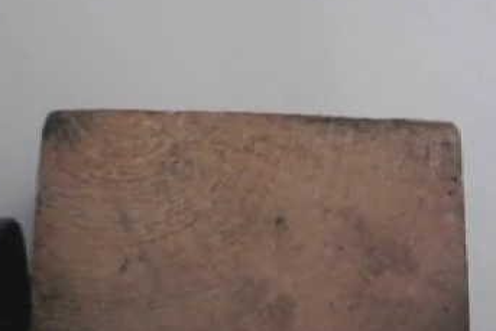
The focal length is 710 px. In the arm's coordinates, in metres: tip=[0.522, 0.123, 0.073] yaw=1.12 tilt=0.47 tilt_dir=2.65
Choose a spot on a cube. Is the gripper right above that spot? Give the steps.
Cube: pixel (248, 299)
Going straight down, the gripper lands at: (284, 305)
Offset right in the image ~ -0.006 m
Offset up in the image ~ 0.001 m
Image right, in the arm's axes = (cos(yaw), sin(yaw)) = (cos(1.12), sin(1.12)) = (0.436, 0.900)
Image up, in the arm's axes = (-sin(yaw), cos(yaw)) = (-0.900, 0.436)
Move = offset right * image right + offset up * image up = -0.006 * (0.436, 0.900) + 0.001 * (-0.900, 0.436) = (-0.004, -0.005) m
New position = tip + move = (0.522, 0.123) + (-0.004, -0.005) = (0.518, 0.118) m
Length of the move = sqrt((-0.004)**2 + (-0.005)**2) = 0.006 m
Lined up (within 0.02 m)? 0.006 < 0.02, so yes
